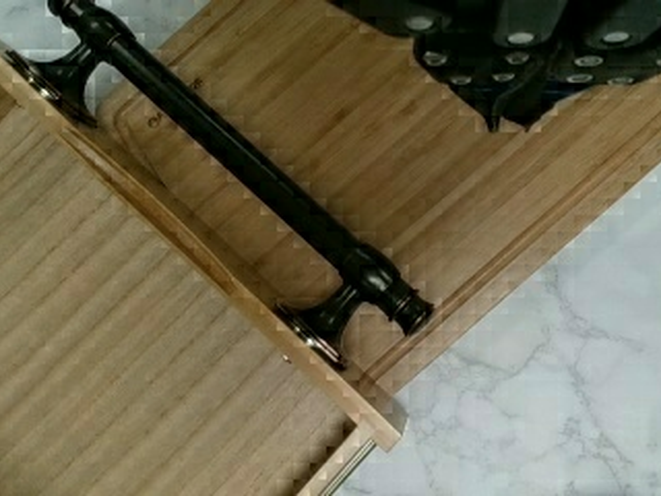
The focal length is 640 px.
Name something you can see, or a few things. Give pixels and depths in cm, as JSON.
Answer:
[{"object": "bamboo cutting board", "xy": [465, 176], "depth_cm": 42.5}, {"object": "drawer", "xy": [85, 342], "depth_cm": 45.3}]

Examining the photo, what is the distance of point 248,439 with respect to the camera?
430 millimetres

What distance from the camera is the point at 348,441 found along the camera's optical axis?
0.33m

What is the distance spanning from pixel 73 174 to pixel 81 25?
0.11 m

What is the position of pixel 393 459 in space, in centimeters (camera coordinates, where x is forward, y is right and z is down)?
(43.0, 4.3, 14.3)

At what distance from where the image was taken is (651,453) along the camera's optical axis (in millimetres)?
402

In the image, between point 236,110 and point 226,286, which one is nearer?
point 226,286

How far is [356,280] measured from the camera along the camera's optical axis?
36.2 cm

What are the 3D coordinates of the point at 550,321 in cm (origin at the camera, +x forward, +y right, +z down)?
(42.2, 14.8, 5.0)

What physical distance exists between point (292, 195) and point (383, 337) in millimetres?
117

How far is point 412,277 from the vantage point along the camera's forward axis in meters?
0.42

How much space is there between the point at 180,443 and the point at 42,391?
0.336ft

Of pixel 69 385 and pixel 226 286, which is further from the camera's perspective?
pixel 69 385

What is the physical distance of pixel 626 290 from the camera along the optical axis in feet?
1.36

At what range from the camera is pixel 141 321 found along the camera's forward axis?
17.71 inches

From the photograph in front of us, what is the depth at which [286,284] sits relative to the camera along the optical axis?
0.43m

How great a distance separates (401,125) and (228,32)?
143 millimetres
